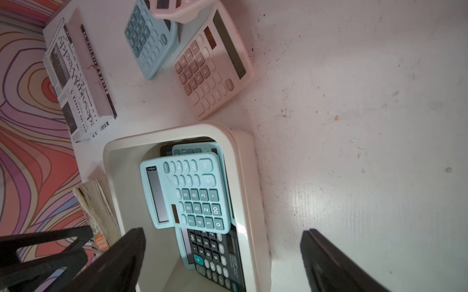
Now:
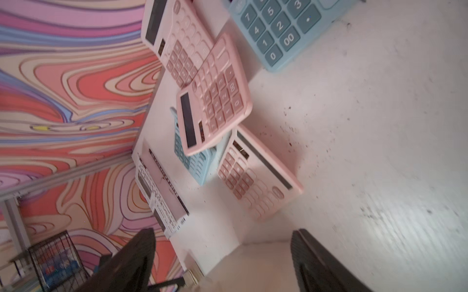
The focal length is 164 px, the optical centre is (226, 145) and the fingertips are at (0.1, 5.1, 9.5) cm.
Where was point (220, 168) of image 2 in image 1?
[178, 59]
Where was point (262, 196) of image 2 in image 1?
[213, 90]
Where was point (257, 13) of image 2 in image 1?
out of view
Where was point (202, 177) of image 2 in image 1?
[154, 67]
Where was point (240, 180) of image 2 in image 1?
[197, 72]
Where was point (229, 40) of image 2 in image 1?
out of view
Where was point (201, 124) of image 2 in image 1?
out of view
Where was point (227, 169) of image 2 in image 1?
[187, 59]
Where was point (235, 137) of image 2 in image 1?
[209, 22]
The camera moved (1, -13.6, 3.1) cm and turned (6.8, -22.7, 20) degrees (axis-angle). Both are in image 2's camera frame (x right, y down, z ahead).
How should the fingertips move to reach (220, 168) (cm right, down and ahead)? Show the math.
In image 1: (178, 59)
Lens distortion: small, but non-square pixels can throw off triangulation
Depth ≈ 31.2 cm
Right of the camera ≈ -1.1 cm
Down from the camera ≈ 4.0 cm
Offset = (right, down, depth) - fingertips = (-1.1, 4.0, 31.2) - (0.1, 5.1, 9.5) = (-1.2, -1.1, 21.7) cm
Between the fingers? no
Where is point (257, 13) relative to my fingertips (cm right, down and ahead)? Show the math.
In image 1: out of view, so can't triangulate
Depth ≈ 18.5 cm
Right of the camera ≈ 3.6 cm
Down from the camera ≈ -14.0 cm
Offset = (right, down, depth) - fingertips = (3.6, -14.0, 18.5) - (0.1, 5.1, 9.5) = (3.5, -19.1, 9.0) cm
Between the fingers? no
